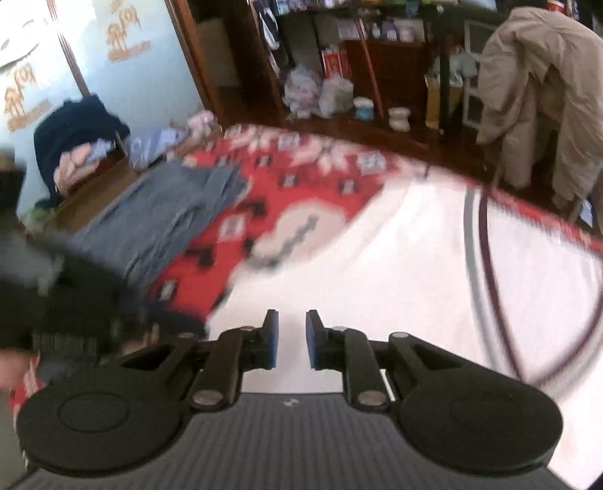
Question: Please compare the surface at <394, 150> and the surface at <265, 54> and say which is nearer to the camera.
Answer: The surface at <394, 150>.

Question: Please compare the surface at <398, 347> and the surface at <192, 27> and say which is nearer to the camera.
Answer: The surface at <398, 347>.

Question: Please compare the surface at <183, 247> and the surface at <279, 110> and say which is nearer to the camera.
Answer: The surface at <183, 247>.

Question: Work out how far the surface at <475, 329> is from the camera's viewpoint. No need to be exact.
Answer: 0.15 m.

Question: How far apart are the surface at <183, 247> and the surface at <394, 150> in real space, point to point? No need to be exact.
Answer: 1.24 m.

Question: How much distance lies between the surface at <265, 54> and the surface at <398, 347>, point to point? No need to be exact.
Answer: 2.00 m.

